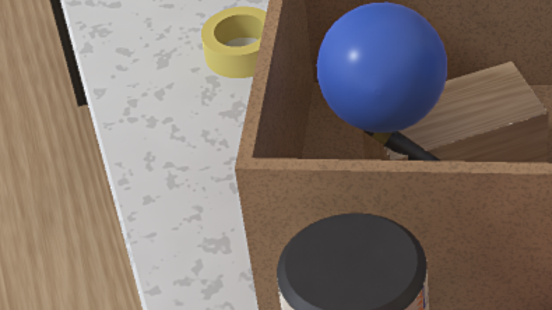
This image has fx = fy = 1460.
[INFO] depth of the ball at [382, 67] (cm): 71.1
[INFO] the ball at [382, 67] to the point at [534, 2] straight line (cm): 16.5
[INFO] depth of the point at [473, 14] (cm): 84.9
[INFO] closest between the point at [393, 150] and the point at [382, 222]: point at [382, 222]
[INFO] the point at [323, 10] depth (cm): 86.1
[INFO] distance from camera to the point at [351, 229] (cm): 64.9
[INFO] sensor-to-point at [354, 43] distance (cm): 71.7
[INFO] depth reading for the point at [534, 2] (cm): 83.7
